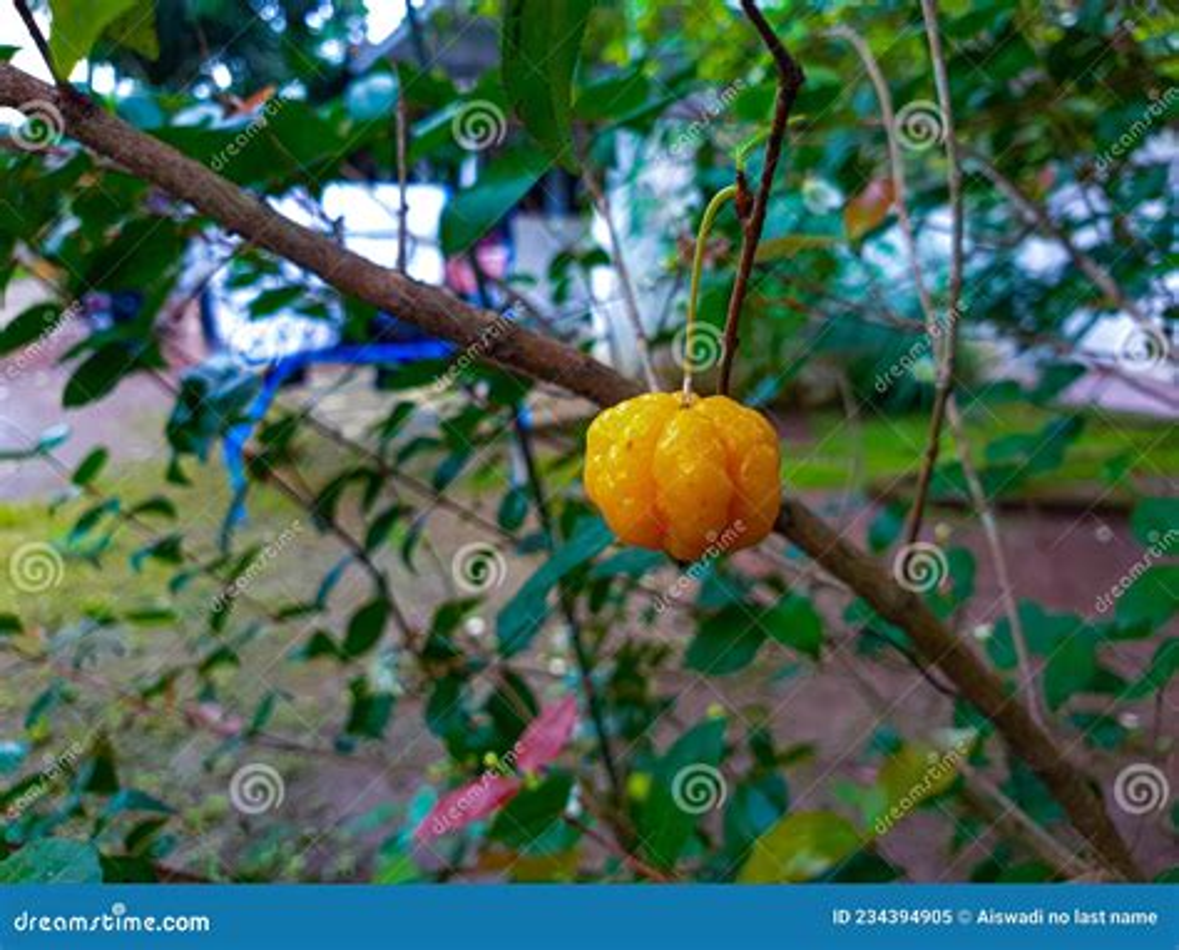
The width of the hanging fruit @ (685, 463) is 2.6 cm.
Judging from the image, the hanging fruit @ (685, 463) is about 5.1 cm long.
The real-world length of the fruit stem @ (695, 279) comes to approximately 2.8 cm.
The straight-line distance between the green leaf @ (543, 583) and the hanging fruit @ (685, 463) is 7.5 cm.
